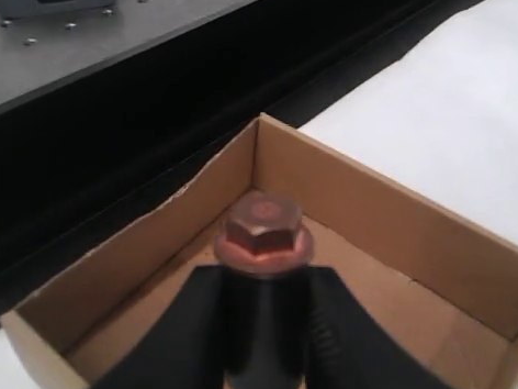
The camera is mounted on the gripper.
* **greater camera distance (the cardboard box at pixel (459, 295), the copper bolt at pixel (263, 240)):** cardboard box
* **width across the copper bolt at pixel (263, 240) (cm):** 1.8
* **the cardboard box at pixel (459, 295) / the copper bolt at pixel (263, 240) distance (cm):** 17.7
